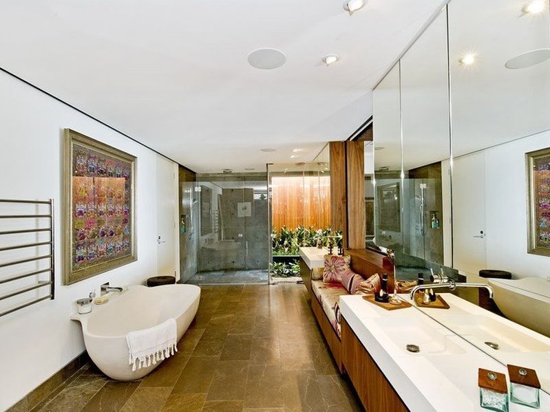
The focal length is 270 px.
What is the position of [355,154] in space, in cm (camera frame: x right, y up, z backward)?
(125, 80, -408)

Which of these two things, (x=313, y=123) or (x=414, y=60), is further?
(x=313, y=123)

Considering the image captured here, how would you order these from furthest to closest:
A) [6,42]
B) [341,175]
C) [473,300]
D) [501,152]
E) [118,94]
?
[341,175] → [118,94] → [6,42] → [473,300] → [501,152]

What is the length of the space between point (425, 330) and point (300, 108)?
2.23m

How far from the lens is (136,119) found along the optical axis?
3079 mm

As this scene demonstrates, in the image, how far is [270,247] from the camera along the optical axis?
591 centimetres

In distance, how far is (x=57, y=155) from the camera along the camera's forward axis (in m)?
2.56

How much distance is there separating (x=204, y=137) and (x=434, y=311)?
338 centimetres

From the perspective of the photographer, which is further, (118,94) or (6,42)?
(118,94)

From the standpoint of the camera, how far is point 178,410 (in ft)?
6.99

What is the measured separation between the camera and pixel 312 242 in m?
5.59

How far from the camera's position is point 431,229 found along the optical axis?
1605mm

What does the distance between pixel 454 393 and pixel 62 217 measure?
3.16 meters

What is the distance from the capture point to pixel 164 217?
5.10 m

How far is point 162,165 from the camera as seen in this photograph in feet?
16.6

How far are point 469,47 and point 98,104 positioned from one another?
296cm

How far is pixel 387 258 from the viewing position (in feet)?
7.83

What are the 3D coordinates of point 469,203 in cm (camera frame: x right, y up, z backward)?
(96, 1, -128)

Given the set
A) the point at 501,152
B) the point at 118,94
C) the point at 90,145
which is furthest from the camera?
the point at 90,145

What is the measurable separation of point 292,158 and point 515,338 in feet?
15.5

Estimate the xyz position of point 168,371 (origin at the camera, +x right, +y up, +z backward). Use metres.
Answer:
(-1.04, -1.62, -2.67)

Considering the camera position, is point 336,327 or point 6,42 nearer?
point 6,42

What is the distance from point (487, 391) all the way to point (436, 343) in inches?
22.7
